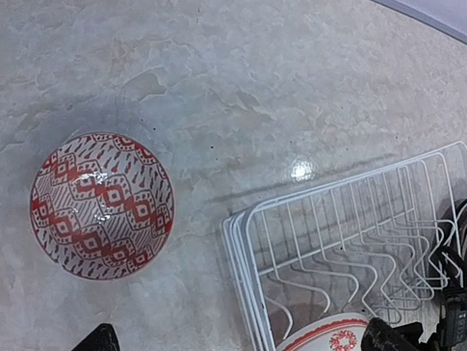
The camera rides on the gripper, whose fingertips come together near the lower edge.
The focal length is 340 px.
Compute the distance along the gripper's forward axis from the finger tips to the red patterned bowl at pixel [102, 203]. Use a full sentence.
In the pointing direction, the distance still to close between the jaws and the red patterned bowl is 6.1 inches.

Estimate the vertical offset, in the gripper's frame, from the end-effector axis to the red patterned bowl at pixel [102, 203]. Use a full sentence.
For the arm to point straight at the red patterned bowl at pixel [102, 203], its up/down shift in the tool frame is 1.8 inches down.

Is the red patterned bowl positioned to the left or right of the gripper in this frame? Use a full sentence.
Relative to the end effector, the red patterned bowl falls on the left.

